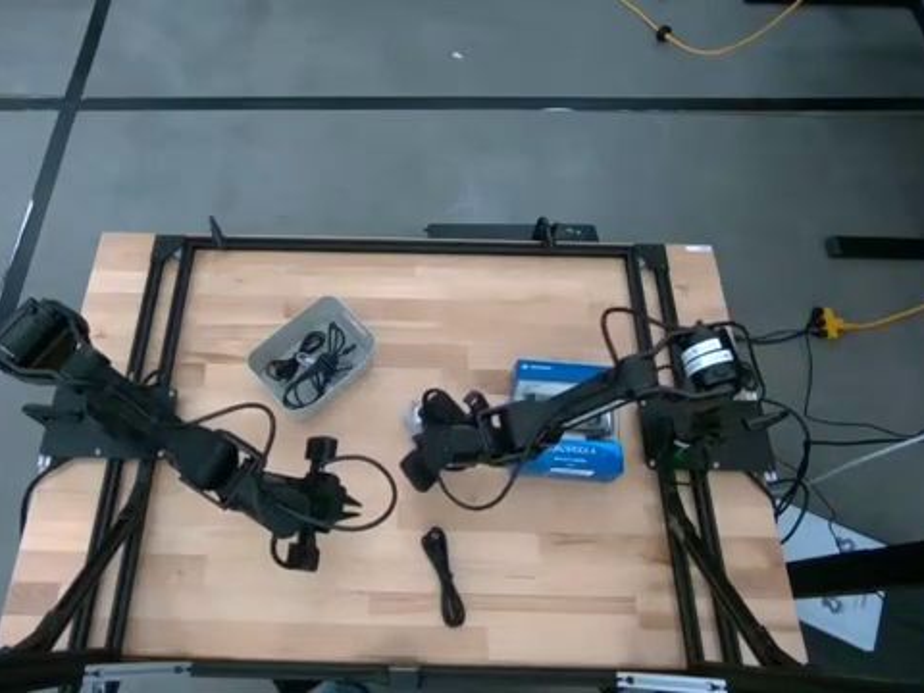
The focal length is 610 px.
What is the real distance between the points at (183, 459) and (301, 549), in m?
0.207
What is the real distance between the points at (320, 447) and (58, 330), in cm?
36.0
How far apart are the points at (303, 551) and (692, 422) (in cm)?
58.0
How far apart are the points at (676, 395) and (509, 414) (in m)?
0.222
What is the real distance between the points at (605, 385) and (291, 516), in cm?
40.4
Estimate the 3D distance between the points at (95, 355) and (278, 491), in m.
0.254
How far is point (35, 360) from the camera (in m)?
0.687
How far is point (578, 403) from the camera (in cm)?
75.8
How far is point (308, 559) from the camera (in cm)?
81.0
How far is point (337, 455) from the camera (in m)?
0.862
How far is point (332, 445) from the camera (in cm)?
85.9
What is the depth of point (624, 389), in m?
0.707
